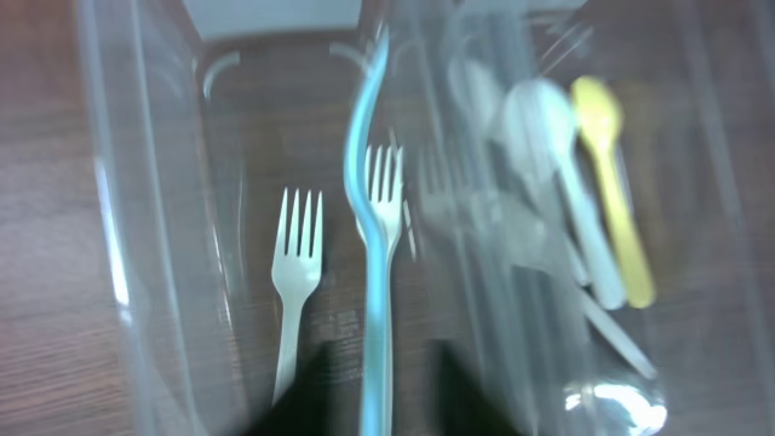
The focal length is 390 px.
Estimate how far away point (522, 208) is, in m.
0.252
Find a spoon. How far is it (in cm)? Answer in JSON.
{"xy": [598, 109], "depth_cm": 26.2}
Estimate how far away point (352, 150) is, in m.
0.241
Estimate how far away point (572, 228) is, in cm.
25.9
